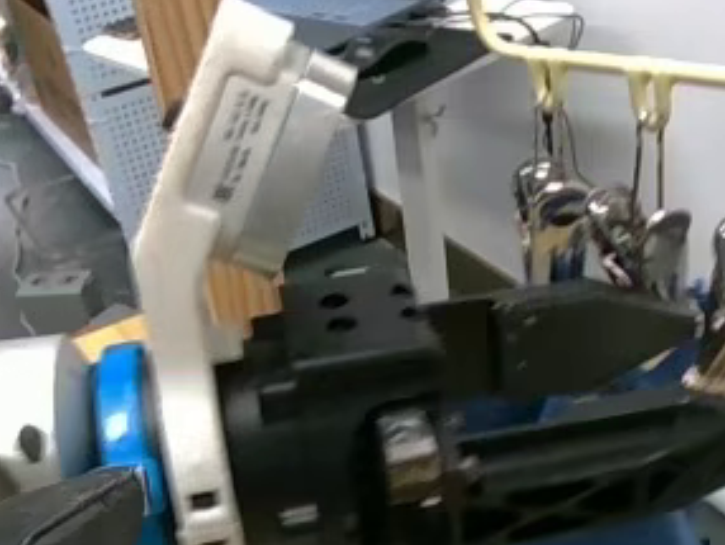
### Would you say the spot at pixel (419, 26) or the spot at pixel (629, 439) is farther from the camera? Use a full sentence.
Checking the spot at pixel (419, 26) against the spot at pixel (629, 439), the farther from the camera turns out to be the spot at pixel (419, 26).

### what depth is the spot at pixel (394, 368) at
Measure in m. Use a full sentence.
In camera coordinates, the spot at pixel (394, 368) has a depth of 0.181 m.

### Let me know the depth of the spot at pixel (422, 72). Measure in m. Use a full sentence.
The spot at pixel (422, 72) lies at roughly 1.051 m from the camera.

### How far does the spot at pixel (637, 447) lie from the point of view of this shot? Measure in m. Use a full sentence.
Along the camera's viewing axis, the spot at pixel (637, 447) is 0.186 m out.

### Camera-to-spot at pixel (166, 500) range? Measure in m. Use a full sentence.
The spot at pixel (166, 500) has a depth from the camera of 0.185 m.

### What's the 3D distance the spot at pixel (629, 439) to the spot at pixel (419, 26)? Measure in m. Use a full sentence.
A straight line from the spot at pixel (629, 439) to the spot at pixel (419, 26) would be 0.995 m long.

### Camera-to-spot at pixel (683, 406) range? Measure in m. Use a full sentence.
The spot at pixel (683, 406) is at a depth of 0.191 m.

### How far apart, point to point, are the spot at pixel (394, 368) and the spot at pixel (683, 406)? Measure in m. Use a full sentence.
The spot at pixel (394, 368) and the spot at pixel (683, 406) sit about 0.059 m from each other.

